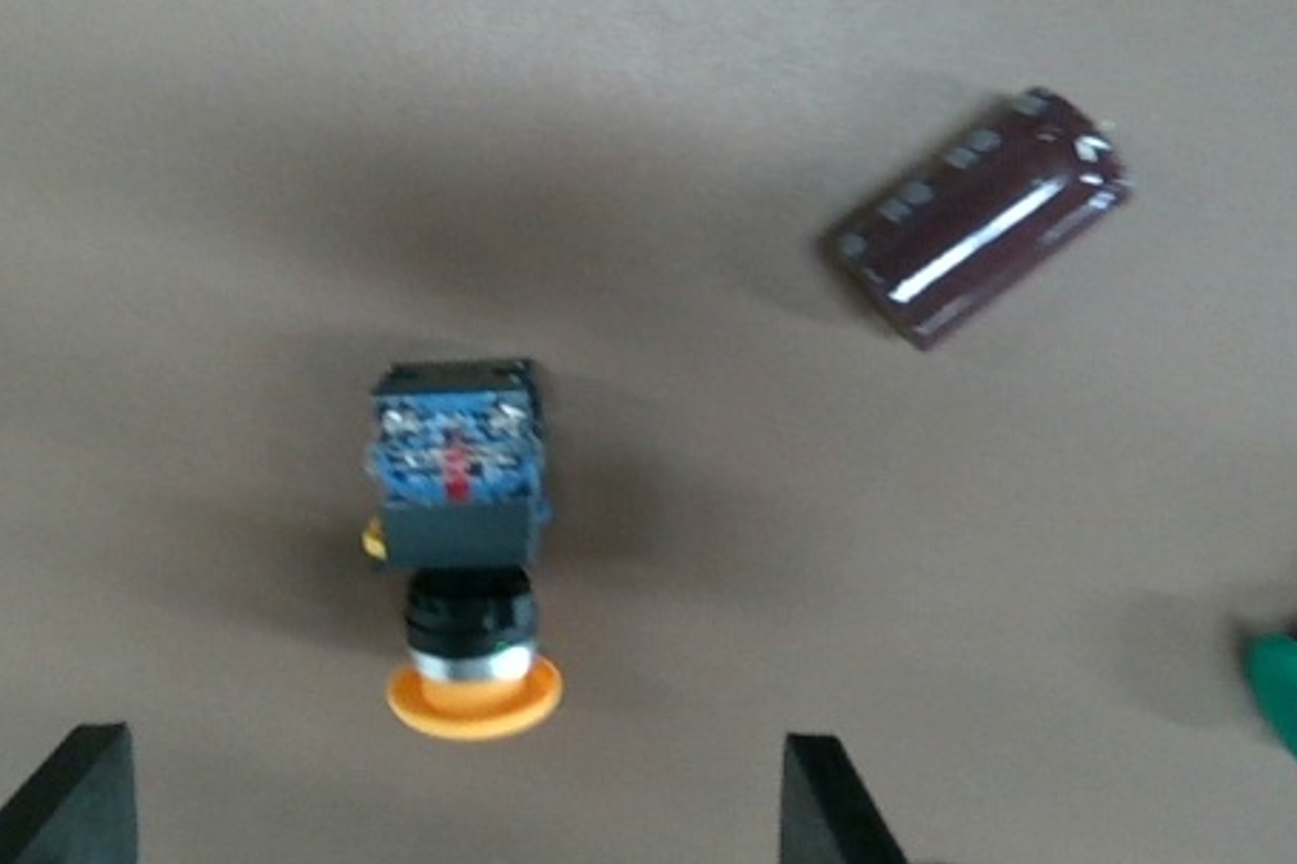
- Suppose the frame were flipped horizontally; would the dark red capacitor then be rightward of the yellow button @ column 463, row 566?
- no
- To approach the dark red capacitor from the side facing the yellow button @ column 463, row 566, do I come in from the left or right, in the camera view?
- left
- A horizontal line sweeps down the photo from the top edge. Which of the dark red capacitor or the yellow button @ column 463, row 566 does it touch first?
- the dark red capacitor
